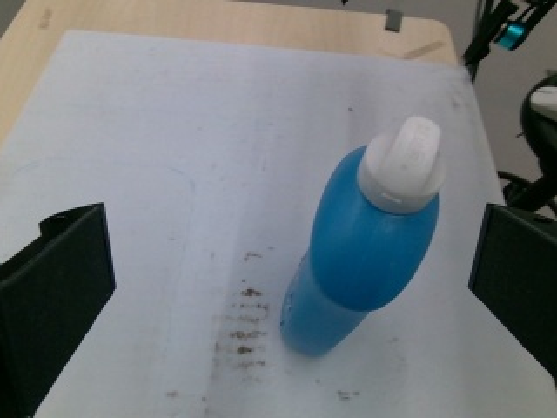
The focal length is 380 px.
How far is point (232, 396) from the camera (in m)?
0.27
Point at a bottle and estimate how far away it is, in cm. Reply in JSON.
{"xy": [378, 204], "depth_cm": 14.9}
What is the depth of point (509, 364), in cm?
29.3
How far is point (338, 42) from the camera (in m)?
0.50
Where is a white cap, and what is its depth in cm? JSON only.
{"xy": [399, 169], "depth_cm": 14.0}
